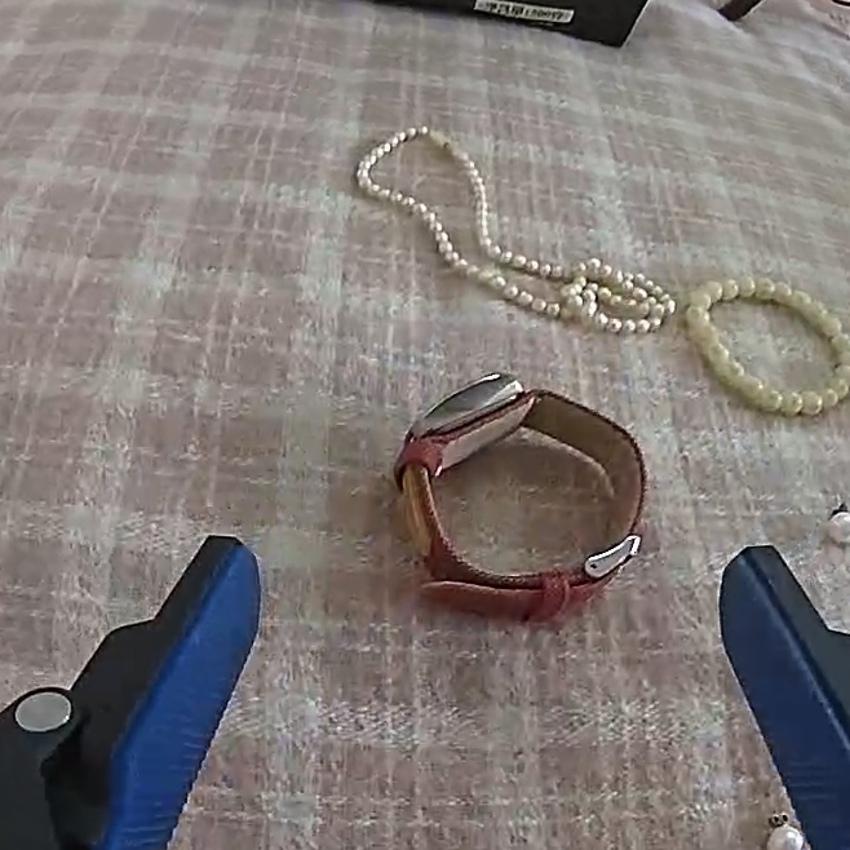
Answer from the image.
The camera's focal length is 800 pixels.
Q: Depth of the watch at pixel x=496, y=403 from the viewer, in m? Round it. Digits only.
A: 0.19
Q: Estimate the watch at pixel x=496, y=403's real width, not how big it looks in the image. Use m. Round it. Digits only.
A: 0.06
